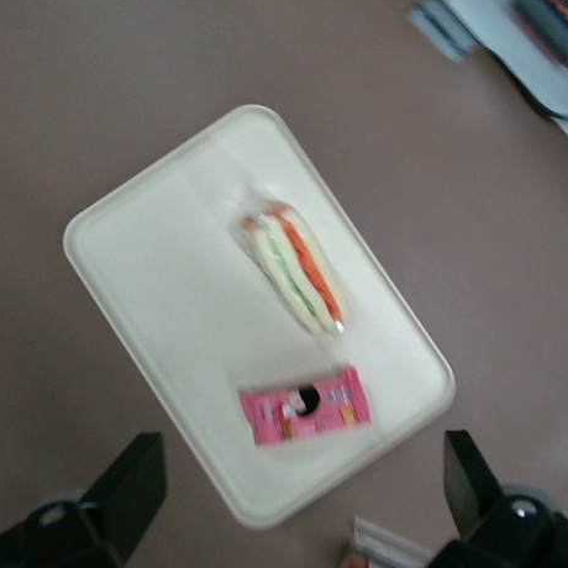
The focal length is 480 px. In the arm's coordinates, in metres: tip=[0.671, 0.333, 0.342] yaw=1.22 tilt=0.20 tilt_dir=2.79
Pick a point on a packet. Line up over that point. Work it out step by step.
Packet: at (304, 405)
Going straight down, the gripper lands at: (332, 345)
Gap right in the image ≈ -0.028 m
Gap up in the image ≈ -0.055 m
Image right, in the arm's axes = (cos(yaw), sin(yaw)) = (cos(1.22), sin(1.22)) = (0.344, 0.939)
Image up, in the arm's axes = (-sin(yaw), cos(yaw)) = (-0.939, 0.344)
Move = gap right × image right + gap up × image up = -0.028 × (0.344, 0.939) + (-0.055) × (-0.939, 0.344) = (0.042, -0.045) m
Target = tip + move = (0.671, 0.333) + (0.042, -0.045) = (0.713, 0.288) m
Distance to move = √(0.042² + (-0.045)²) = 0.062 m
Lined up already (within 0.02 m)? 0.062 ≥ 0.02, so no
